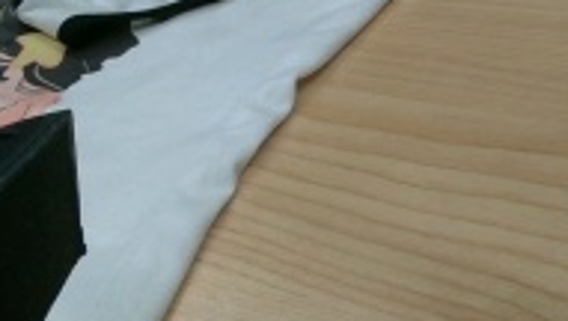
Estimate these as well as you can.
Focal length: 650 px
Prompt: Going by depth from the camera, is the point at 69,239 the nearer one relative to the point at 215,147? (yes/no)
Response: Yes

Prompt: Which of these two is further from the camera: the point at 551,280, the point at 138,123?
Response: The point at 138,123

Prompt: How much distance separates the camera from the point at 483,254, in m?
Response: Approx. 0.164 m

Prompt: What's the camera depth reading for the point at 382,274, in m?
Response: Approx. 0.163 m

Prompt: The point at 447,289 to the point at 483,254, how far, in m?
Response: Approx. 0.015 m

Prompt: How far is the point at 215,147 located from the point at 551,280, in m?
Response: Approx. 0.101 m

